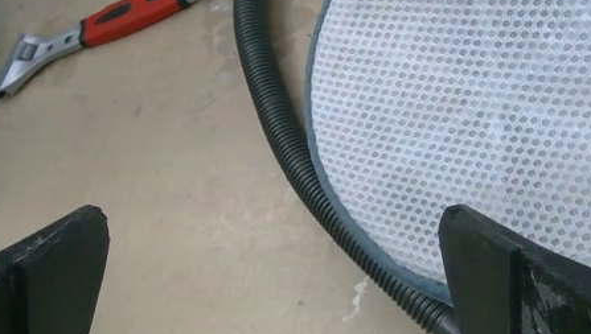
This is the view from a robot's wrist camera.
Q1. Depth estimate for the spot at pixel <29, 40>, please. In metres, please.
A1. The z-distance from the camera to the spot at pixel <29, 40> is 0.528 metres.

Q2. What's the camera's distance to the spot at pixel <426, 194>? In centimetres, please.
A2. The camera sees the spot at pixel <426, 194> at a depth of 23.8 centimetres.

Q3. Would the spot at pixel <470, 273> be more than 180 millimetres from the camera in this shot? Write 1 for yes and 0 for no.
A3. 0

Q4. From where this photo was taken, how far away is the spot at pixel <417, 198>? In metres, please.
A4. The spot at pixel <417, 198> has a depth from the camera of 0.240 metres.

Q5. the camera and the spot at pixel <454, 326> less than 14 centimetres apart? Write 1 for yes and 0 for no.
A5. 0

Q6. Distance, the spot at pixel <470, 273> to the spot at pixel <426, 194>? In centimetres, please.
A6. distance from the spot at pixel <470, 273> to the spot at pixel <426, 194> is roughly 10.9 centimetres

